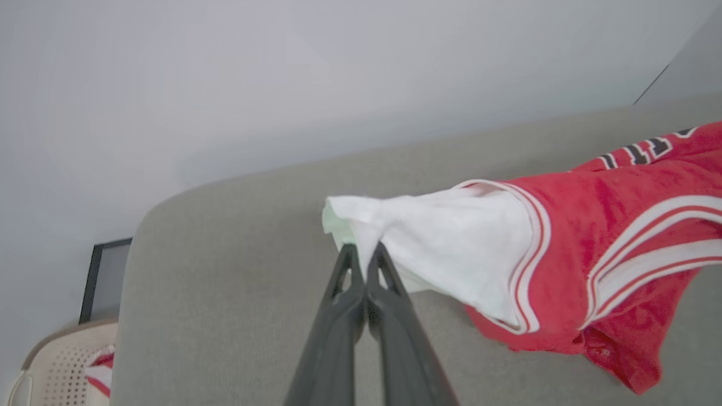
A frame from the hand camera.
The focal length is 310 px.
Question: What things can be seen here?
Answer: A red and white garment, a grey surface, a gripper and a beige perforated basket holding something red and white.

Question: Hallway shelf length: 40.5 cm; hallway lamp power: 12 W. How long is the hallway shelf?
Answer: The hallway shelf is 40.5 cm long.

Question: Pixel (x=405, y=87) vs pixel (x=223, y=373): is the first one nearer the camera?
Answer: No

Question: how far past pixel (x=191, y=114) is pixel (x=156, y=192), depth-wise
[mm] Use a full sentence.
Answer: Pixel (x=156, y=192) is more remote from the camera than pixel (x=191, y=114) by 161 mm.

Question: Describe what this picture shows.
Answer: A dark two-fingered gripper is at the white part of a red and white garment lying on a grey surface, with a perforated basket at the lower left.

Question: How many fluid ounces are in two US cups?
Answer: 16 fluid ounces

Question: Of the beige perforated basket located at (x=58, y=381) and pixel (x=345, y=35), which sits deeper in the scene? Use a full sentence.
Answer: Given the beige perforated basket located at (x=58, y=381) and pixel (x=345, y=35), the farther one from the lens is the beige perforated basket located at (x=58, y=381).

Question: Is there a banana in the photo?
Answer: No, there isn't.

